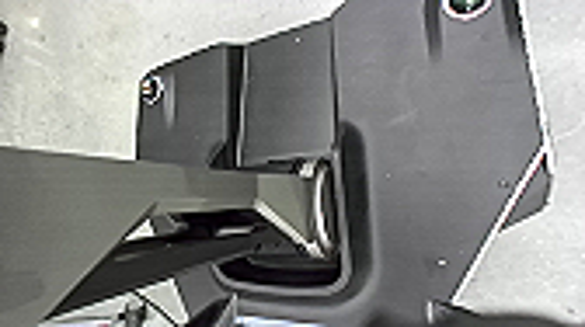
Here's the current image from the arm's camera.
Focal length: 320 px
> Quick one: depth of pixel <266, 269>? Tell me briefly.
Looks like 477 millimetres.
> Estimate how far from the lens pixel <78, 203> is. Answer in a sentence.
The camera is 146 millimetres from pixel <78, 203>.
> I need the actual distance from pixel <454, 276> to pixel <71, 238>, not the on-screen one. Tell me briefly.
Estimated: 363 millimetres.
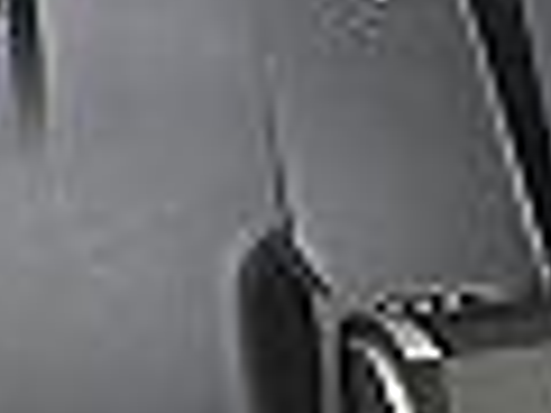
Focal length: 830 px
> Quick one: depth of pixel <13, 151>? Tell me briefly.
Looks like 428 millimetres.
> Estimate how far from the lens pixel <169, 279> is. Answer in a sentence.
The camera is 429 millimetres from pixel <169, 279>.
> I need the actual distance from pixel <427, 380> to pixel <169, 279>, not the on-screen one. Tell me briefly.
Estimated: 147 millimetres.
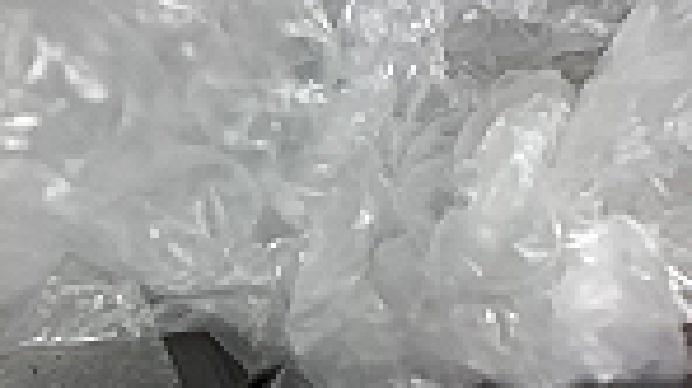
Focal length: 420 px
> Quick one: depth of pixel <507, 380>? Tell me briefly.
Looks like 109 millimetres.
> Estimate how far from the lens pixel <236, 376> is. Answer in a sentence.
The camera is 134 millimetres from pixel <236, 376>.
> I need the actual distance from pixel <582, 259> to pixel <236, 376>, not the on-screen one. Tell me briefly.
Estimated: 109 millimetres.
